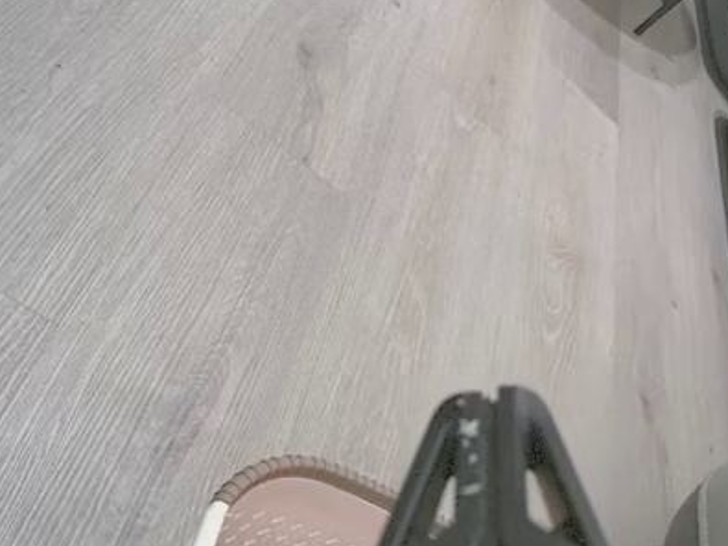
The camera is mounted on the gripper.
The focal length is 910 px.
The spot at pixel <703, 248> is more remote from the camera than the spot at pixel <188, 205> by 63.8 cm.
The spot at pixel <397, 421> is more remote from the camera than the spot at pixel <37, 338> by 15.1 cm.
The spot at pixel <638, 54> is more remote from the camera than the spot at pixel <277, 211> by 88.2 cm.
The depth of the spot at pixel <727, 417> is 115.1 cm.
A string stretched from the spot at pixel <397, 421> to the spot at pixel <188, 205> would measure 25.3 cm.
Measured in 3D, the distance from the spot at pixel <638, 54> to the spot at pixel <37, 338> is 140.7 cm.
